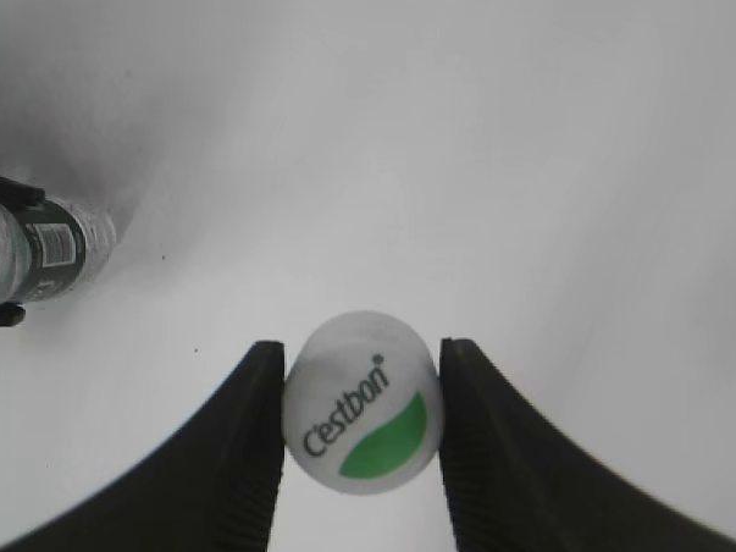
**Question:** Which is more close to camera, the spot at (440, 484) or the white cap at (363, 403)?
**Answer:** The white cap at (363, 403), I think.

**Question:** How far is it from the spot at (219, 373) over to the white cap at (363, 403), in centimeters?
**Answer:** approx 25.8 centimeters

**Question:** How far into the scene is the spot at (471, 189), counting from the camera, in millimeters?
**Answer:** Around 333 millimeters.

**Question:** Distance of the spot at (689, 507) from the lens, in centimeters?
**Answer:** 34.3 centimeters or so.

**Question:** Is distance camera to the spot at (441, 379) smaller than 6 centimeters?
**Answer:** No.

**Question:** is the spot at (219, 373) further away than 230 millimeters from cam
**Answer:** Yes.

